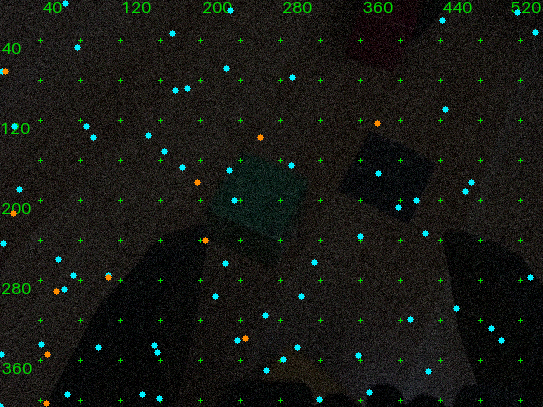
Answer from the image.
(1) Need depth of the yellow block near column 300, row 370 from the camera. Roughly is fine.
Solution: 17 centimeters
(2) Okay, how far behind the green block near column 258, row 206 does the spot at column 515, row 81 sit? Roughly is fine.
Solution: 10 centimeters
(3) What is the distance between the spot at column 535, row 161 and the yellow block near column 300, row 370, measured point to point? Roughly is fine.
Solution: 21 centimeters
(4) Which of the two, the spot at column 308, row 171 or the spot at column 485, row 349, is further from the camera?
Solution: the spot at column 308, row 171
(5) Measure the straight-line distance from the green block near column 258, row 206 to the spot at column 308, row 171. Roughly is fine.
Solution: 7 centimeters
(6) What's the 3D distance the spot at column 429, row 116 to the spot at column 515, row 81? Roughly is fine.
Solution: 8 centimeters
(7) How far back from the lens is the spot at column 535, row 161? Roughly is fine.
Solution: 27 centimeters
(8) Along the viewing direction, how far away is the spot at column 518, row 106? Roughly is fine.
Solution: 29 centimeters
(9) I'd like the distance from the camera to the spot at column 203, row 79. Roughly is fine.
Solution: 30 centimeters
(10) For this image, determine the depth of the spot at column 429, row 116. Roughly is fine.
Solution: 29 centimeters
